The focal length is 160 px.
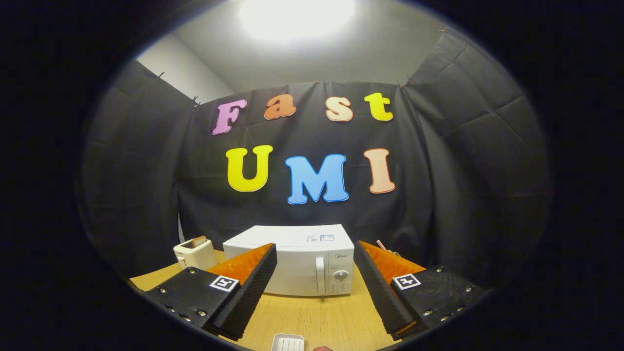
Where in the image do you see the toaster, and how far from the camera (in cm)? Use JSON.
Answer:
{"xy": [195, 253], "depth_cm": 44.3}

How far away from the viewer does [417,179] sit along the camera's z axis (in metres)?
0.758

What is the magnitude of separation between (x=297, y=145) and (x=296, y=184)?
10.34 inches

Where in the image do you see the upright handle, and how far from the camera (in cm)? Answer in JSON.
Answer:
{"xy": [320, 275], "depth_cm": 36.9}

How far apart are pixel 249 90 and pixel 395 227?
1563 mm

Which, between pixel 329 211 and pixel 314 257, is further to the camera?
pixel 329 211

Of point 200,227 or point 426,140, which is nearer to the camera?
point 426,140

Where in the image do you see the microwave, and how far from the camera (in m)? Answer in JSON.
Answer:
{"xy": [298, 263], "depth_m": 0.380}

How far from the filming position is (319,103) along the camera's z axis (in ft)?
3.109

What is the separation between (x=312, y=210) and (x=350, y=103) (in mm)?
838

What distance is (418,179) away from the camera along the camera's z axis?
29.53 inches

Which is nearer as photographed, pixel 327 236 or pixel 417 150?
pixel 327 236

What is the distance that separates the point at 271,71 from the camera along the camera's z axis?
6.329 ft

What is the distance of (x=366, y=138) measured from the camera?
2.939 ft

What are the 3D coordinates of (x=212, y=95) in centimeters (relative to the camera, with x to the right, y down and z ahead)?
(-161.4, -154.8, 173.3)

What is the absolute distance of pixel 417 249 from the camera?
67.7 cm

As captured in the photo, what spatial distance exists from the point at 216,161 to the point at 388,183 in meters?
1.099

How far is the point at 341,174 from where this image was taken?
865mm

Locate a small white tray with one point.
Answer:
(288, 342)

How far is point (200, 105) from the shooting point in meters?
1.022

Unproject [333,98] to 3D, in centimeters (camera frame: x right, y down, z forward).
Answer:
(12.1, -65.8, 96.0)

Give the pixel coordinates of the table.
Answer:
(321, 321)
